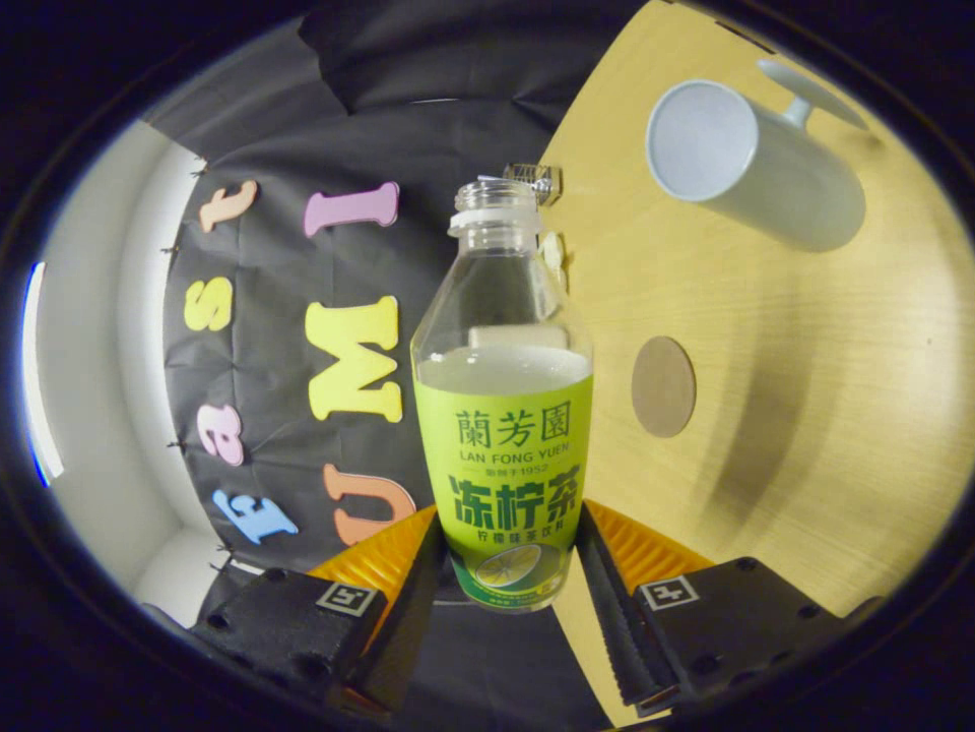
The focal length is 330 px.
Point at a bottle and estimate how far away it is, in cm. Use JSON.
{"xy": [500, 339], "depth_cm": 9.1}
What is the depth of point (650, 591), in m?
0.06
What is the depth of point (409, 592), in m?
0.07
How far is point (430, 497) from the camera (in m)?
0.78
